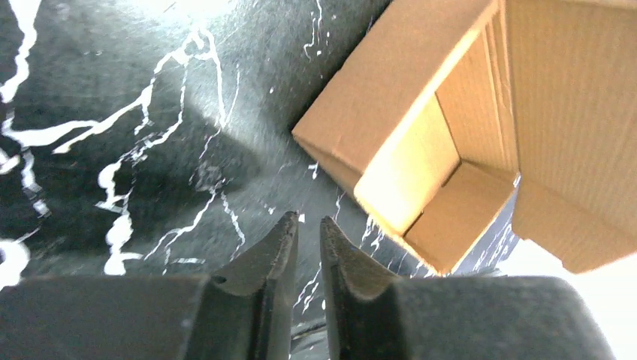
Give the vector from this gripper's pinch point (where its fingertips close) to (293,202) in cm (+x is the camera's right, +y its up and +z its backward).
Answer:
(-0.9, 0.6, -3.7)

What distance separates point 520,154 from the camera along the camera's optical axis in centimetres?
22.8

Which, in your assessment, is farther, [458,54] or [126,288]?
[458,54]

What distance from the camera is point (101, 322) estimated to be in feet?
0.101

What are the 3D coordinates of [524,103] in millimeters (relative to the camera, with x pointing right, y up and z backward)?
(119, 45, -181)

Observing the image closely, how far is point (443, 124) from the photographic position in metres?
0.246

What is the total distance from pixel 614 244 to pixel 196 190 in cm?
27.6

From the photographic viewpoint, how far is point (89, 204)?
4.70 inches

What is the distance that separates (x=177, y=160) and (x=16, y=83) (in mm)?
54

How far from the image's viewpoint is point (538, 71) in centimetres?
15.6

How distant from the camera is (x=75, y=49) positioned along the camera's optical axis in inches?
3.83

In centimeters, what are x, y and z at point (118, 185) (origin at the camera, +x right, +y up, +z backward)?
(-7.4, -0.1, -12.3)

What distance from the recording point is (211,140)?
138 millimetres

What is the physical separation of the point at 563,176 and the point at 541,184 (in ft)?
0.084

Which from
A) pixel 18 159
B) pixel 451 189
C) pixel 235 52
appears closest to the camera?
pixel 18 159

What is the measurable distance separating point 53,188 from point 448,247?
0.257 meters

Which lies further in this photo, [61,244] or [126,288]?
[61,244]

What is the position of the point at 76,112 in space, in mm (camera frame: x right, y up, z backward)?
(-77, 23, -105)

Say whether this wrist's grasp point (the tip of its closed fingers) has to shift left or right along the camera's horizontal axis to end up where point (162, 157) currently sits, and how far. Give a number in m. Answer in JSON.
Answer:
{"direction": "left", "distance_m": 0.057}

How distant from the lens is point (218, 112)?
0.442 feet

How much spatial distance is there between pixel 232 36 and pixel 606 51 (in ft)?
0.480

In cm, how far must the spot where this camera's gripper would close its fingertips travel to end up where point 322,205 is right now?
5.6

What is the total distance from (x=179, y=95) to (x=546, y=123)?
0.631 ft

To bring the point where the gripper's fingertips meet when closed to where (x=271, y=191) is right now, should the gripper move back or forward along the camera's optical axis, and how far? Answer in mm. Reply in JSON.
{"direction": "forward", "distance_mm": 23}

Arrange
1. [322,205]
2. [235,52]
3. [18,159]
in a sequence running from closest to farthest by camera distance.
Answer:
[18,159], [235,52], [322,205]

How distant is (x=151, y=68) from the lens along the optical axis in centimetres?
11.2

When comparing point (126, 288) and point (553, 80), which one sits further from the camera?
point (553, 80)
